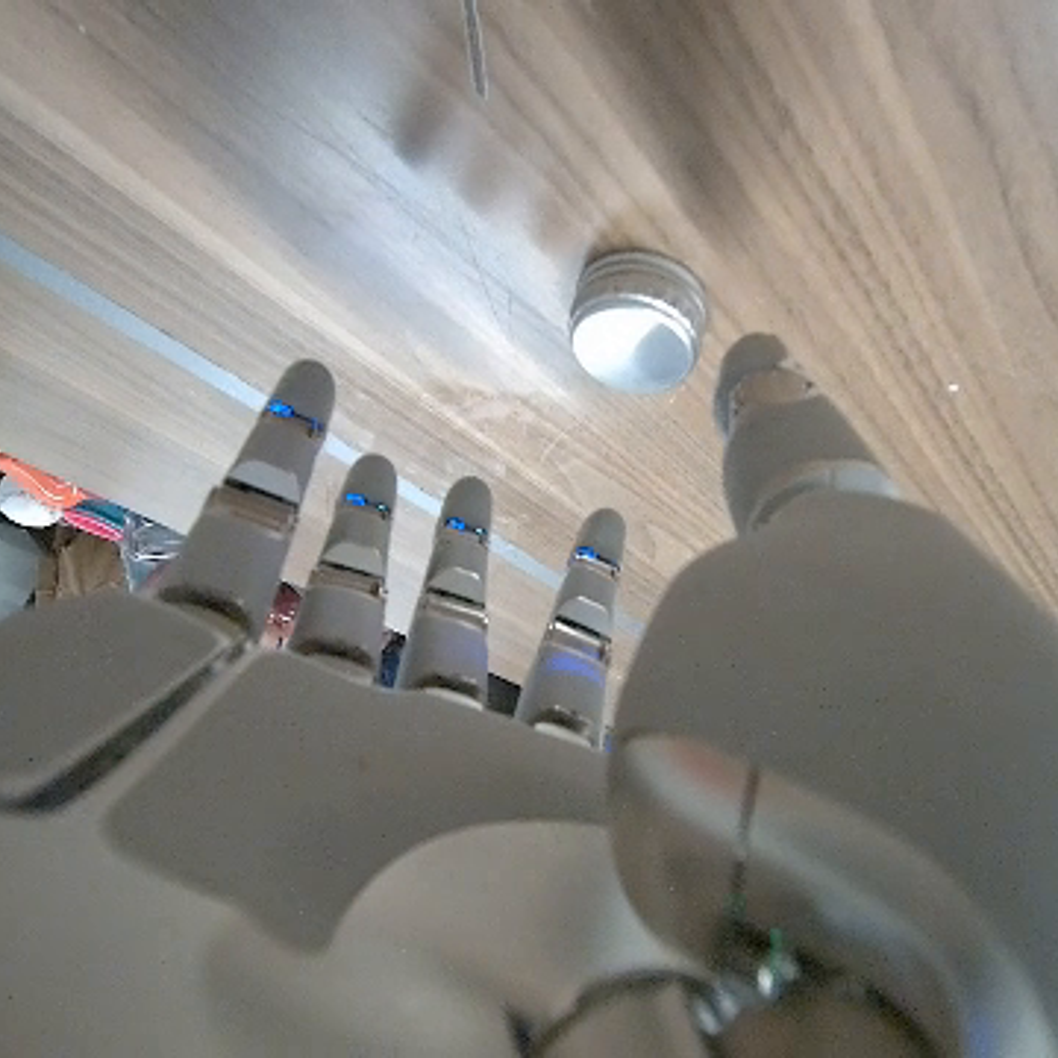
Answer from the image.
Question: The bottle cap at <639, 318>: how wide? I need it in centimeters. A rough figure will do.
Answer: 4 centimeters

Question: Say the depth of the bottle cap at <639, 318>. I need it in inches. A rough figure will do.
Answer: 7 inches

